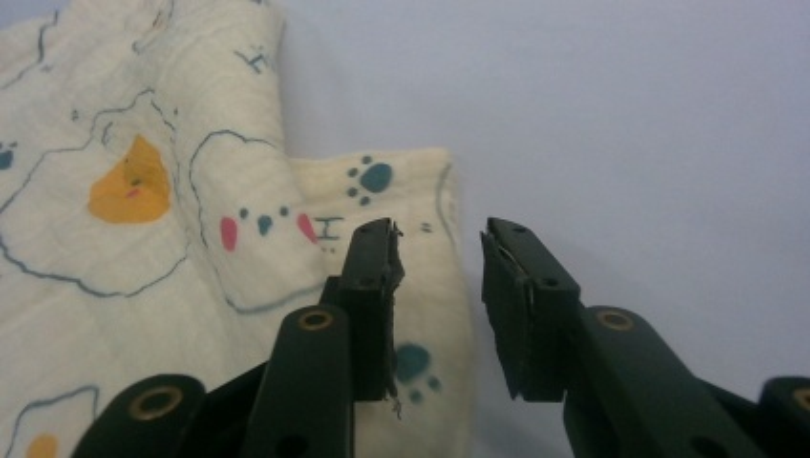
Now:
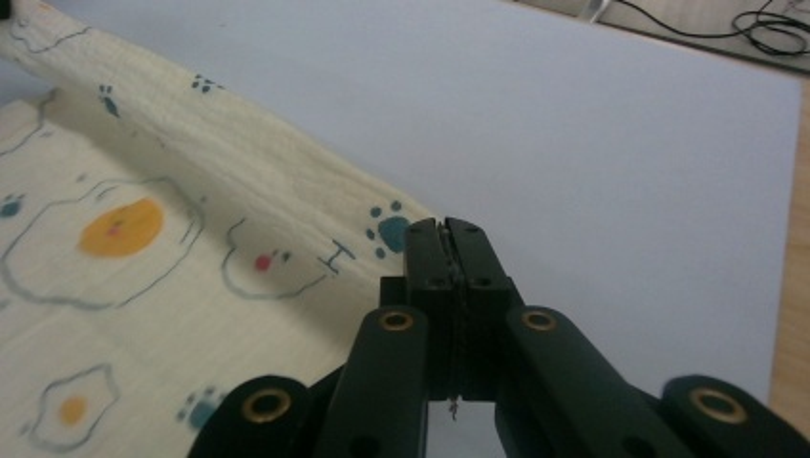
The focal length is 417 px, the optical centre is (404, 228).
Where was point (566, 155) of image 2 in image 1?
[675, 159]
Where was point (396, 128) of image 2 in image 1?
[411, 115]
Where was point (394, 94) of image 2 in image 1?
[409, 62]
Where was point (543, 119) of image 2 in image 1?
[635, 99]
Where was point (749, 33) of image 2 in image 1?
out of view
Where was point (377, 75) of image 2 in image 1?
[386, 33]
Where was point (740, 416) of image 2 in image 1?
on the gripper
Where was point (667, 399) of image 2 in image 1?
on the gripper
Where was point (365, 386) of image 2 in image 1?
on the gripper
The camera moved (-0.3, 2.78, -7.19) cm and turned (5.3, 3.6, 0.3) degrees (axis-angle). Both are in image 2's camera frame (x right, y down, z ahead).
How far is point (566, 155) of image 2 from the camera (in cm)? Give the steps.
Match in image 1: (675, 159)
Lens distortion: small
With the camera's turn undone = (675, 159) rotated by (-5.3, -3.6, -0.3) degrees = (636, 199)
Shift in x = 636 - 566 = 70 px
Pixels from centre = 636 - 404 = 232 px
Depth = (focal length * move right - pixels from centre * move ahead) / shift = (417 * (-0.3) - 232 * (-7.19)) / 70 = (-125.1 - (-1668.08)) / 70 = 1542.98 / 70 = 22.0 cm
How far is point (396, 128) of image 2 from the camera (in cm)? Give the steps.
Match in image 1: (411, 115)
Lens distortion: small
With the camera's turn undone = (411, 115) rotated by (-5.3, -3.6, -0.3) degrees = (384, 155)
Shift in y = 155 - 128 = 27 px
Pixels from centre = 155 - 228 = -73 px
Depth = (focal length * move down - pixels from centre * move ahead) / shift = (417 * 2.78 - (-73) * (-7.19)) / 27 = (1159.26 - 524.87) / 27 = 634.39 / 27 = 23.5 cm
